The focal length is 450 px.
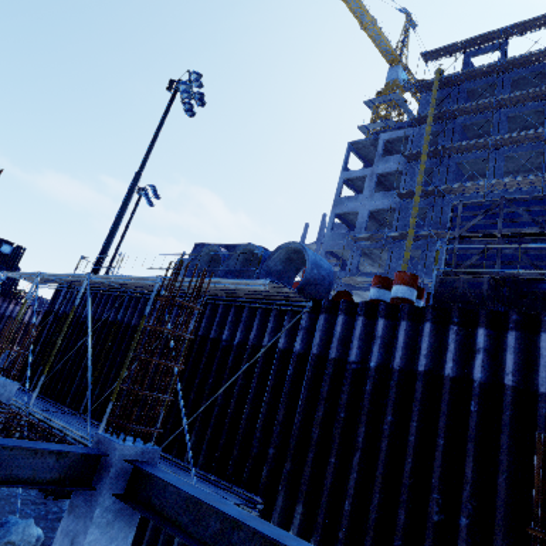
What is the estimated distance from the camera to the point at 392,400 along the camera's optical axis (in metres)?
8.46

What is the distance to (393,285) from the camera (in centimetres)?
1006

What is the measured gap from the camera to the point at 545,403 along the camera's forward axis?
6775mm

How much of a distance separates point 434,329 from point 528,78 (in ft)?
126

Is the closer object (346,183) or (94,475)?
(94,475)

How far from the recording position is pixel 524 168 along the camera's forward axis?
3589 cm

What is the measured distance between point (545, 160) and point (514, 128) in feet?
23.1

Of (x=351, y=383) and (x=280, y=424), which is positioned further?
(x=280, y=424)

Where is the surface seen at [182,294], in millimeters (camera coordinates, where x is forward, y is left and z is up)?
(13872, 2583, -518)

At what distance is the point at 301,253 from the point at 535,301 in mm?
6291

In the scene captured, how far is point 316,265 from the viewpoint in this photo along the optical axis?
39.6ft

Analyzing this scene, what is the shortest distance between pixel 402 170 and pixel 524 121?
11.2 m

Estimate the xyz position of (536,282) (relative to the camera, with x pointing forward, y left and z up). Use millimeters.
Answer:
(8277, -5031, -164)

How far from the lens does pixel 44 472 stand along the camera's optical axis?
556 cm

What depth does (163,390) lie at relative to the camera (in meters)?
6.32

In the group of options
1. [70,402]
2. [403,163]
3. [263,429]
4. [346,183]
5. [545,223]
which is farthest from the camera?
[346,183]

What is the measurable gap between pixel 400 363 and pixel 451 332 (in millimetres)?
1135

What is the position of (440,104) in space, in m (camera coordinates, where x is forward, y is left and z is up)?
(42.56, -17.00, 17.09)

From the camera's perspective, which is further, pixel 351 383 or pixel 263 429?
pixel 263 429

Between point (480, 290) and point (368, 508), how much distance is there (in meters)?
4.43

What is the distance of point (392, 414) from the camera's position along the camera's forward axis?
8.38m

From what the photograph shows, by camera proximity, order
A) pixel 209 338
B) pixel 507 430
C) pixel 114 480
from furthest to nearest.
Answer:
pixel 209 338
pixel 507 430
pixel 114 480

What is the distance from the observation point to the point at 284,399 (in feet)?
33.2
